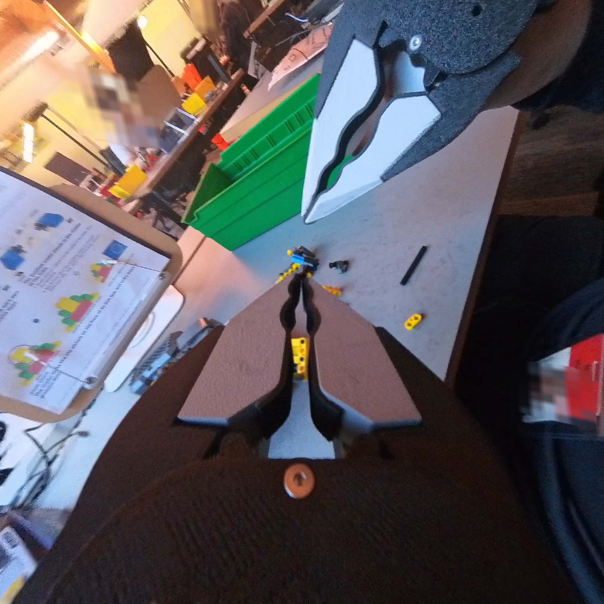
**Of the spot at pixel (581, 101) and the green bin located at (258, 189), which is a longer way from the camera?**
the green bin located at (258, 189)

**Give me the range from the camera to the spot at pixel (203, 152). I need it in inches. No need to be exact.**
72 inches

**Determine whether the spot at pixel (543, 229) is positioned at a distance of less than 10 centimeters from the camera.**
no

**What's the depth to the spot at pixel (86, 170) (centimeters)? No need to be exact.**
349 centimeters

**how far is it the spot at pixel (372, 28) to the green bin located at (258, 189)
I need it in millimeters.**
287 millimeters

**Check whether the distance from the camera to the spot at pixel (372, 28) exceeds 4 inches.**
yes

